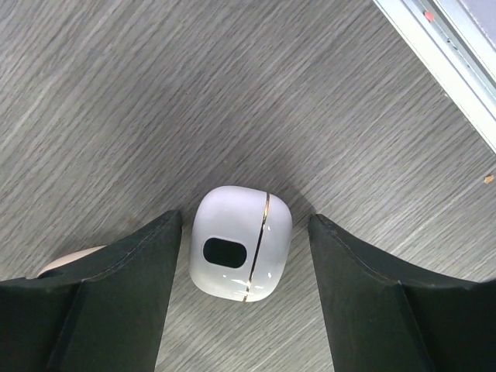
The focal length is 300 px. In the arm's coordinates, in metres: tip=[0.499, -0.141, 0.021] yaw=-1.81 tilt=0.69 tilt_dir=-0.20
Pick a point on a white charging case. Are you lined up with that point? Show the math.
White charging case: at (242, 225)
Going straight down, the gripper lands at: (243, 222)
Offset right in the picture ≈ 0.001 m
Offset up in the picture ≈ 0.005 m
Picture right, in the arm's axes = (cos(yaw), sin(yaw)) = (cos(-1.81), sin(-1.81)) = (-0.237, -0.972)
Picture up, in the arm's axes = (-sin(yaw), cos(yaw)) = (0.972, -0.237)
Move = offset right × picture right + offset up × picture up = 0.001 × (-0.237, -0.972) + 0.005 × (0.972, -0.237) = (0.005, -0.002) m
New position = tip + move = (0.499, -0.141) + (0.005, -0.002) = (0.504, -0.143) m
Length of the move = √(0.005² + (-0.002)²) = 0.005 m
Lined up (within 0.02 m)? 0.005 < 0.02, so yes
